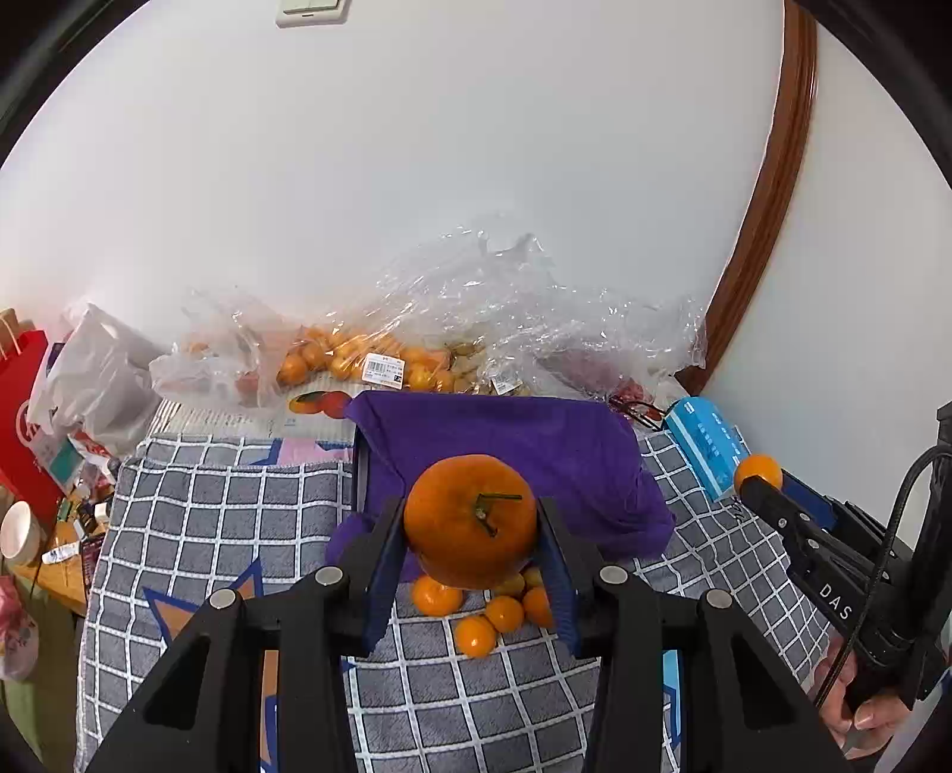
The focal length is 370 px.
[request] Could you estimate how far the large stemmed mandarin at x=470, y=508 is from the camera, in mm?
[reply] 95
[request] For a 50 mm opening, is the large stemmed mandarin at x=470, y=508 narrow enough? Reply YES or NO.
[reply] YES
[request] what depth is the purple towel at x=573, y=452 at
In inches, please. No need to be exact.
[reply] 17
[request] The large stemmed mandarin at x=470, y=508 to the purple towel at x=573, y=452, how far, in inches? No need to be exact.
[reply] 15
